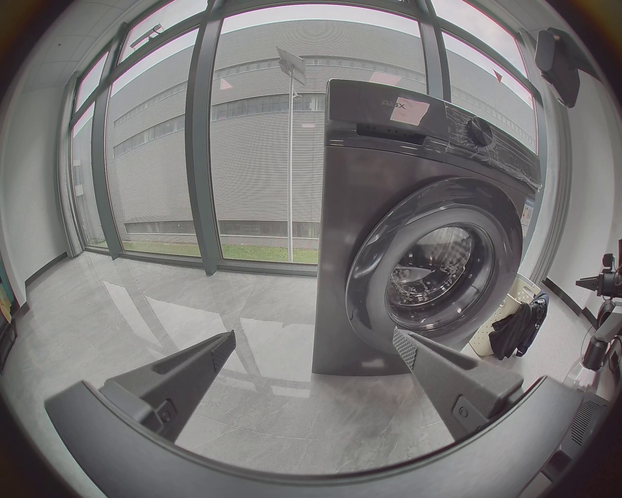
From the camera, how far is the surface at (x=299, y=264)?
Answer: 119.3 centimeters
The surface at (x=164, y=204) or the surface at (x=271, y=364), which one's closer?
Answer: the surface at (x=271, y=364)
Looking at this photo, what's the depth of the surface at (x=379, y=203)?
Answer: 27.7 centimeters
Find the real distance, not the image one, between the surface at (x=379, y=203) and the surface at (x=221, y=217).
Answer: 112.3 centimeters
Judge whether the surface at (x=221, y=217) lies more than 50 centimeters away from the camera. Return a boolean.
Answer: true
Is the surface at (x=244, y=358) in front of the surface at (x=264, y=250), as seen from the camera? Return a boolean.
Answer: true
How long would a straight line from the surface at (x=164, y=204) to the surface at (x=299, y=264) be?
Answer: 119.2 centimeters
